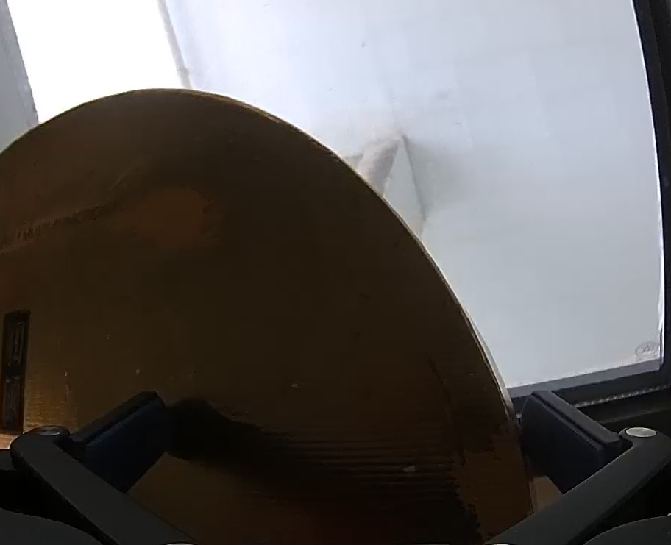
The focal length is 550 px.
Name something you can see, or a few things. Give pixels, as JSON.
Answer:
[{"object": "window", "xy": [408, 68]}]

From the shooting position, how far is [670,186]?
23.6 cm

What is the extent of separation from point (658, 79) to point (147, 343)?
243mm

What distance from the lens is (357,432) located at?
112 millimetres

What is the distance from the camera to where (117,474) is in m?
0.103

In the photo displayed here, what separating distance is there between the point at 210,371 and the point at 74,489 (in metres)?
0.060

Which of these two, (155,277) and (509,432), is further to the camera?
(155,277)

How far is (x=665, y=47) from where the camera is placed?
20.5cm

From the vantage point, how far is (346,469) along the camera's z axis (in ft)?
0.364

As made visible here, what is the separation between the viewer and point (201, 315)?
0.445 feet

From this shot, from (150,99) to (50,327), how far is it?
3.04 inches

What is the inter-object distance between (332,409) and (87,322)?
0.267 feet

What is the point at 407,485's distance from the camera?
4.17 inches

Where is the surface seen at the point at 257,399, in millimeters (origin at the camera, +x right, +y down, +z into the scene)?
(-18, 30, 125)

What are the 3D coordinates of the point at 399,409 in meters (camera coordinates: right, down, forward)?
(0.013, 0.028, 0.110)

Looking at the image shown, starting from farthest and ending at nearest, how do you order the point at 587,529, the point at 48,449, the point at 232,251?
the point at 232,251 > the point at 48,449 > the point at 587,529

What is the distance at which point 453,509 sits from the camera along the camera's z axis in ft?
0.333

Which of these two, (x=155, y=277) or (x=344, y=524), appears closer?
(x=344, y=524)
